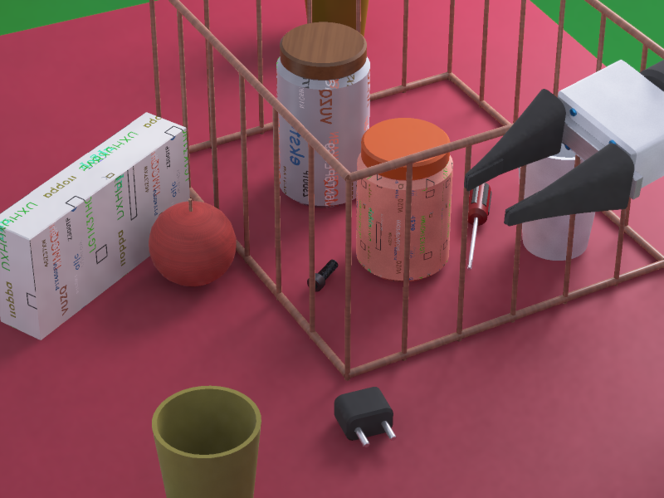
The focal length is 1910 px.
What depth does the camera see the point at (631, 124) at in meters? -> approx. 1.11 m
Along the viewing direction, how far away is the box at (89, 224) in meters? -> approx. 1.37 m
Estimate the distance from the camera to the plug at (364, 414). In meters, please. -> approx. 1.27 m
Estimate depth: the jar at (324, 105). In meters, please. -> approx. 1.44 m
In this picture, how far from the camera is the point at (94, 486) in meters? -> approx. 1.25 m
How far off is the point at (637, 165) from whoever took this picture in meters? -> approx. 1.11 m
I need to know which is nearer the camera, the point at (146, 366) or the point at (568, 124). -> the point at (568, 124)
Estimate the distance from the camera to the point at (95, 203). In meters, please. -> approx. 1.37 m
